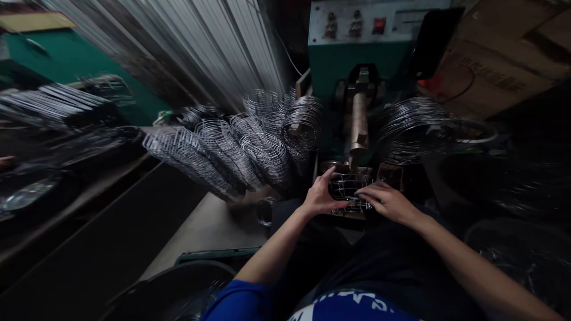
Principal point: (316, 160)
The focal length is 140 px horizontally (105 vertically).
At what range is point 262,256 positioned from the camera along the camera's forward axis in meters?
0.29

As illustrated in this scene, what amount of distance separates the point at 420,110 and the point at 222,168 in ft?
3.26

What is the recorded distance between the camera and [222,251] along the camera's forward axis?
60.2cm

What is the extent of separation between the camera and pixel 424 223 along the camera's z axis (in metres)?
0.26

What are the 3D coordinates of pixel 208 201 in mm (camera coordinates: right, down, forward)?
(-845, 424, 1095)

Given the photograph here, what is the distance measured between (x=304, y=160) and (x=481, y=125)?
1.03 m

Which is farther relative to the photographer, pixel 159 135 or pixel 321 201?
pixel 159 135

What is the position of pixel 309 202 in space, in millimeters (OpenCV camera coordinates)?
(-18, 138, 341)

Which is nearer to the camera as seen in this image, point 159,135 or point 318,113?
point 318,113

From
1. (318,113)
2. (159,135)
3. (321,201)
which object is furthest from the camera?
(159,135)

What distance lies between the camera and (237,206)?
1.06 m

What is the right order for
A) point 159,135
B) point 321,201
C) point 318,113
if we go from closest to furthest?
point 321,201 → point 318,113 → point 159,135

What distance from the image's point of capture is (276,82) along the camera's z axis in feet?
3.63

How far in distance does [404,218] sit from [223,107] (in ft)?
5.83

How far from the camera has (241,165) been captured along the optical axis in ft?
2.63

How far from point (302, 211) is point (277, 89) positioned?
1.29 meters

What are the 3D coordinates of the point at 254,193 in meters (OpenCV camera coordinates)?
(-0.497, 0.349, 1.115)

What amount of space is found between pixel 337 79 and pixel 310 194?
486 millimetres

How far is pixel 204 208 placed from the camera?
1076mm

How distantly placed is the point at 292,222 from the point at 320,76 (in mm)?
586

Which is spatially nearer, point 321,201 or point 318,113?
point 321,201

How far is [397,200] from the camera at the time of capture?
0.901ft

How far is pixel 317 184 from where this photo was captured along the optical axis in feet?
1.15
